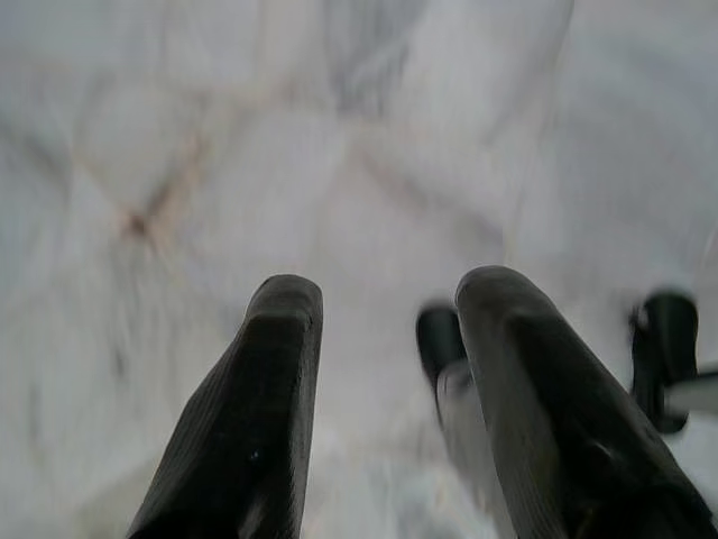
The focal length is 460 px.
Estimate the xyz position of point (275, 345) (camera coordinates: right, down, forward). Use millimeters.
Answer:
(-13, 11, 68)

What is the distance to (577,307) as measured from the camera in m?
0.597

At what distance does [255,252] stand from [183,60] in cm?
30.4

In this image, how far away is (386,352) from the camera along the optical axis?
2.044ft

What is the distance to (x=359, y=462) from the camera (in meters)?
0.625

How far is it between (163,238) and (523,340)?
0.670 metres

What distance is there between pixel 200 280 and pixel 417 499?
431mm

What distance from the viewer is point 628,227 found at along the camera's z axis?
593 millimetres

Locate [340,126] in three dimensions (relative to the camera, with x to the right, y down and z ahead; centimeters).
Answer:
(-3.1, -20.0, 63.2)

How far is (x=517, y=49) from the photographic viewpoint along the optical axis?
0.605 meters

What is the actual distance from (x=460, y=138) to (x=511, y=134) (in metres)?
0.067

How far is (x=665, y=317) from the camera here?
563 millimetres

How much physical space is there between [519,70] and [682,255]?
0.324 metres

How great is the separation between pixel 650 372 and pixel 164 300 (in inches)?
26.07

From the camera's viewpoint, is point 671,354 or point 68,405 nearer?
point 671,354

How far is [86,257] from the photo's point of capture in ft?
2.207

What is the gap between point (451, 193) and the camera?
617 millimetres

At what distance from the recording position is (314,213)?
2.089 feet

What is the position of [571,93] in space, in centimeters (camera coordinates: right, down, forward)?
(27.8, -23.4, 59.9)
